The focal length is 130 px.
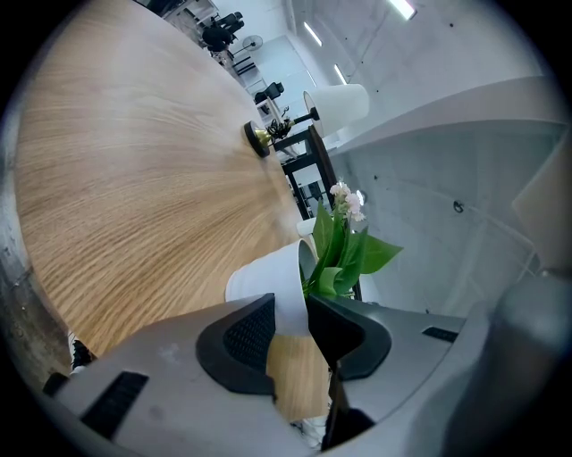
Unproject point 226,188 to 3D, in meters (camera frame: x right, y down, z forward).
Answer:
(-0.099, -0.063, 0.201)

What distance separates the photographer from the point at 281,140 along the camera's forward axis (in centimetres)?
68.9

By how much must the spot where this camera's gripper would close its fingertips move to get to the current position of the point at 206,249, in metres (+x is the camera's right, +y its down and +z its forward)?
(-0.097, -0.030, 0.024)

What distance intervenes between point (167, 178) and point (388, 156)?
4.84m

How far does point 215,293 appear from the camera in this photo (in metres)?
0.12

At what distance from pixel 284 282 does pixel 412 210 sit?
15.238 ft

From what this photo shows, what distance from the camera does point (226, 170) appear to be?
0.21 metres

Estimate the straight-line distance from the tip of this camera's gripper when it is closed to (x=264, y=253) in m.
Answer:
0.15

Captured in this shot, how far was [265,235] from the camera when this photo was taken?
285 millimetres

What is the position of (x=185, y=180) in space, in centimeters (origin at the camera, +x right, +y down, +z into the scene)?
(-11.7, -5.4, 12.8)

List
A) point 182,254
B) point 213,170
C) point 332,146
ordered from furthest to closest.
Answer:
point 332,146
point 213,170
point 182,254

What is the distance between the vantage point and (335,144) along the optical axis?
4.31 meters

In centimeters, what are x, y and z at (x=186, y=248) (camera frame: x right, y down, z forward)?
(-9.7, 2.0, 11.0)

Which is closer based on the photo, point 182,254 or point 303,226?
point 182,254

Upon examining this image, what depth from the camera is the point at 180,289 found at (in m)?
0.09

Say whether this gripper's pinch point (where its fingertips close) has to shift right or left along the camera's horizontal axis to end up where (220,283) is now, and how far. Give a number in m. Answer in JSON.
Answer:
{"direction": "left", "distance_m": 0.084}

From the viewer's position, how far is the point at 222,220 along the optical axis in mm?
171

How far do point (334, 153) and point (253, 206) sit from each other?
18.896ft

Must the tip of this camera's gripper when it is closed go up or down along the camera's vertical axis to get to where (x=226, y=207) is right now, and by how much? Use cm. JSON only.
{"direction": "up", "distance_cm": 8.4}

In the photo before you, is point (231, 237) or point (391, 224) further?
point (391, 224)

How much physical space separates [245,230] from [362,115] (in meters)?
0.47

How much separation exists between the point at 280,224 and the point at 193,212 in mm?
273

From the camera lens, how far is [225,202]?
191 mm

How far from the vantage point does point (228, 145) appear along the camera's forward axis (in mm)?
238

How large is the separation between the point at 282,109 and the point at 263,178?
4.70 metres

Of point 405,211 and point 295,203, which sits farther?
point 405,211

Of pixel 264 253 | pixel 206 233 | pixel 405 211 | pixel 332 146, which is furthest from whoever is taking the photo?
pixel 332 146
